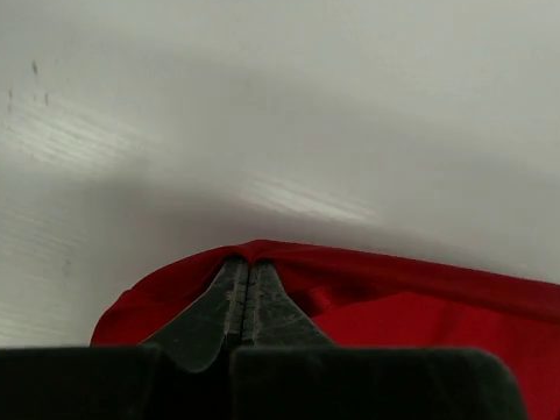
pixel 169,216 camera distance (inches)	12.8
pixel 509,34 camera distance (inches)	16.4
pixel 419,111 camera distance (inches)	15.3
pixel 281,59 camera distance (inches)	13.6
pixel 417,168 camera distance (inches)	15.3
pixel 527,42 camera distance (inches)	16.7
